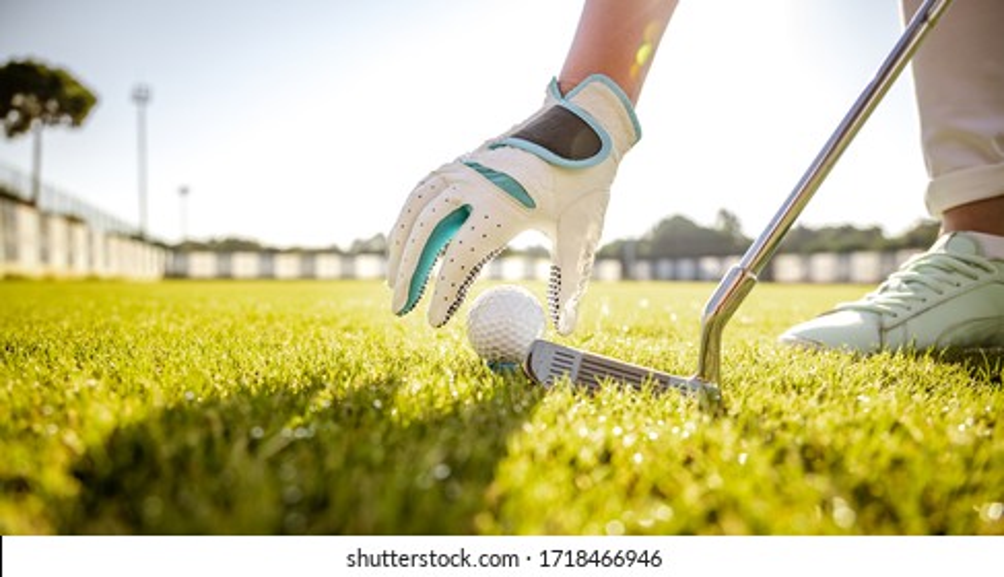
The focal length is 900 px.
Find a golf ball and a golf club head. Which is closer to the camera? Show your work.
Golf ball: pixel (504, 324), depth ≈ 48.5 cm
Golf club head: pixel (607, 371), depth ≈ 41.1 cm
Compare the depths: 41.1 < 48.5
Closer: golf club head
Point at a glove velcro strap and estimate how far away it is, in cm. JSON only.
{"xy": [578, 126], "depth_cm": 48.0}
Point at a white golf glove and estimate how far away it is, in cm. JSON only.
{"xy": [516, 202], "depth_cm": 47.2}
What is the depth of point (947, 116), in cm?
57.9
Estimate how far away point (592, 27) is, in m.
0.477
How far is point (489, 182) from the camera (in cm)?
46.7
